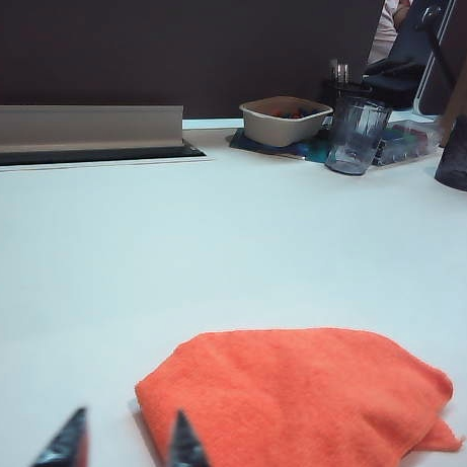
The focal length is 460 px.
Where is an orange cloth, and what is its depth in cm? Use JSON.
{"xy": [289, 407], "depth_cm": 27.6}
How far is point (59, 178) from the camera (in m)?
0.584
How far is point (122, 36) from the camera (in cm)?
69.4
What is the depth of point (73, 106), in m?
0.683
